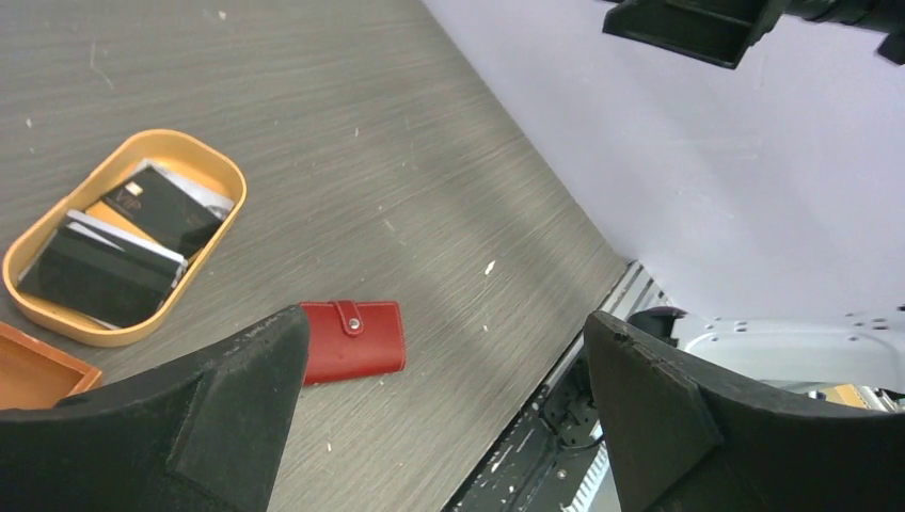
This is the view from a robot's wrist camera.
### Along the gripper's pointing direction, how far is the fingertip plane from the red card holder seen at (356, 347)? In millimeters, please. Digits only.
132

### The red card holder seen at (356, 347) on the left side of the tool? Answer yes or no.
Yes

